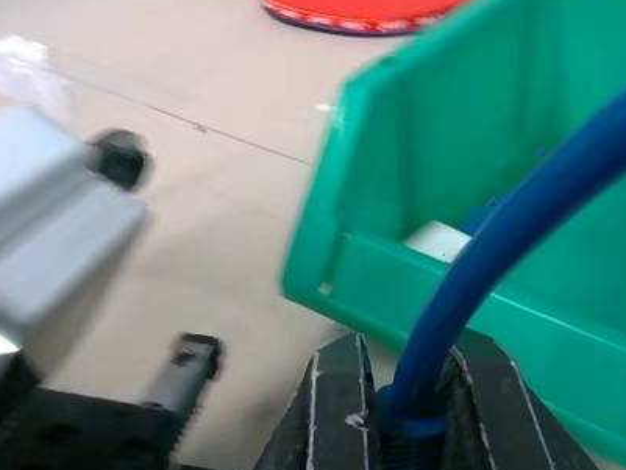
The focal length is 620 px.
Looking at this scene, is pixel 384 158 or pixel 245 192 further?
pixel 245 192

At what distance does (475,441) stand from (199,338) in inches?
4.26

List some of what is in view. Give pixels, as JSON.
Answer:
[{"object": "blue cable", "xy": [593, 156]}]

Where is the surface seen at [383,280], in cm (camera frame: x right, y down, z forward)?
(1.9, 1.3, 16.7)

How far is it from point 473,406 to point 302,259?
0.368 ft

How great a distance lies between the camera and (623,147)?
56mm

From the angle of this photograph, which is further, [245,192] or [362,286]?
[245,192]

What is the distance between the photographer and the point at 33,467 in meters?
0.105

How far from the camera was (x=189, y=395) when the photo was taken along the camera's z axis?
148mm

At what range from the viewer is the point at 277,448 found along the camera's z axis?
0.068 meters

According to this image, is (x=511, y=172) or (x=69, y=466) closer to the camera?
(x=69, y=466)

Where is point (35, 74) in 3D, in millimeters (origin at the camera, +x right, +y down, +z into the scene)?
(-180, -104, 414)

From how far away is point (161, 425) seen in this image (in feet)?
0.418

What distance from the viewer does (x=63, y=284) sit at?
0.081 m

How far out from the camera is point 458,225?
0.228m

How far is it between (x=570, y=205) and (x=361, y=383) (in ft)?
0.105

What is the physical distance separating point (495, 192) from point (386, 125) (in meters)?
0.087

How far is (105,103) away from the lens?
1.216 feet
